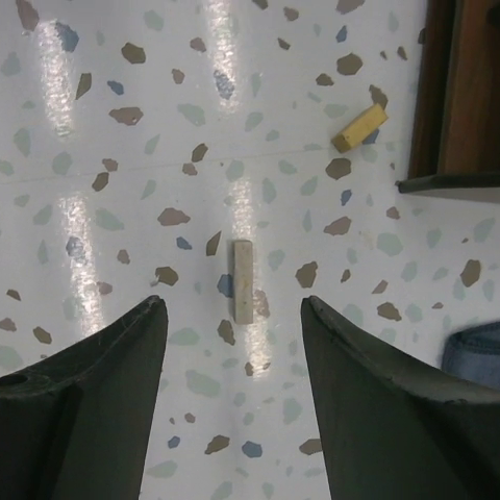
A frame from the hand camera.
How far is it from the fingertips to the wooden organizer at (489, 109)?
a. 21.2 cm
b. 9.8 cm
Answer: a.
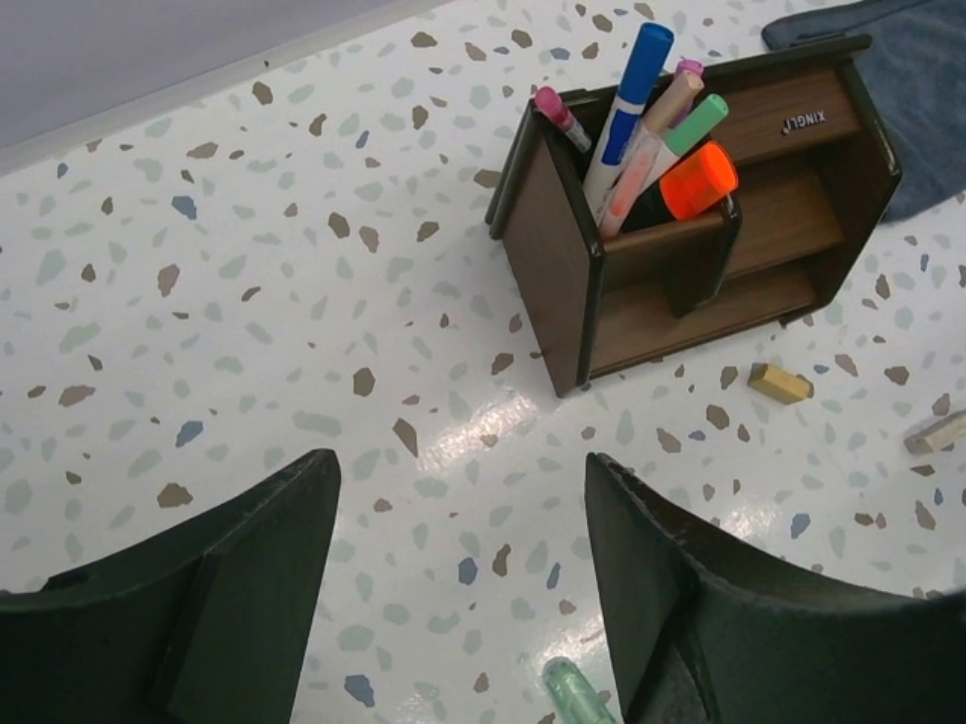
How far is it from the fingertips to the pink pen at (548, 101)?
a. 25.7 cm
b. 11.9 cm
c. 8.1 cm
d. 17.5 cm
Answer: d.
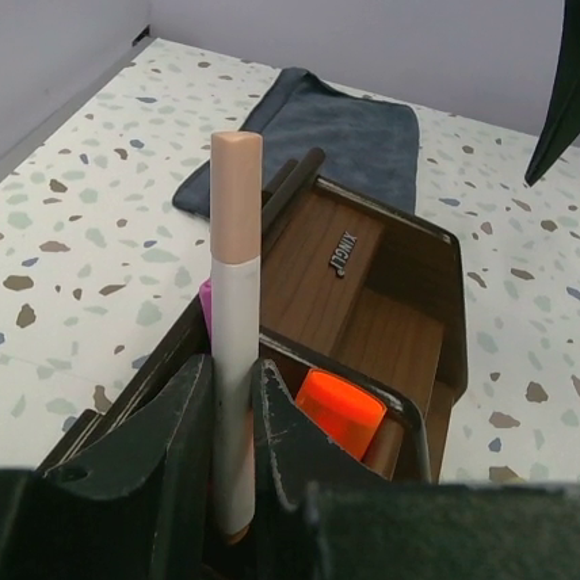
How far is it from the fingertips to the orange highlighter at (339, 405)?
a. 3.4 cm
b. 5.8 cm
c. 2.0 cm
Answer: a.
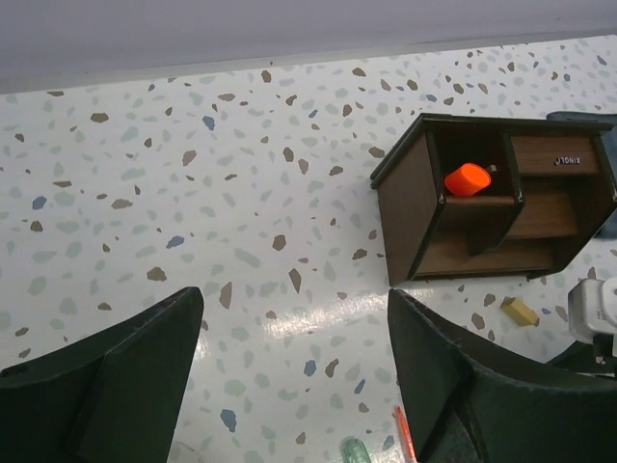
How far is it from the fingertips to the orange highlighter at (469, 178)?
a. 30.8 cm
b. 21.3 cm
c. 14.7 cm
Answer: b.
